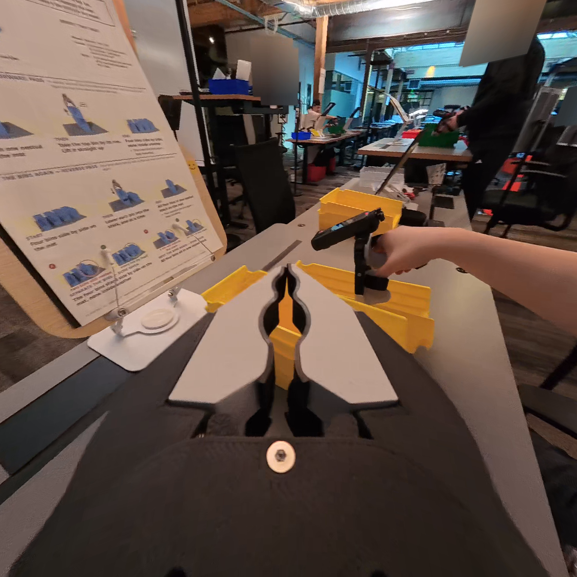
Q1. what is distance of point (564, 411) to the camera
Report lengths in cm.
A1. 50.0 cm or so.

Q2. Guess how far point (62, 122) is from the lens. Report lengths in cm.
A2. Looks like 31.2 cm.

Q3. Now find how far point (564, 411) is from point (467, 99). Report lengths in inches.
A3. 267.0 in

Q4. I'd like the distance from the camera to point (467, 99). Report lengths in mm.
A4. 4933 mm from the camera.

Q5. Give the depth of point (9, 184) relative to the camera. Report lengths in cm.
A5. It's roughly 27.2 cm from the lens.

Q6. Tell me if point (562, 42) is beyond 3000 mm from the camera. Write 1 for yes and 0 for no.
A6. 1

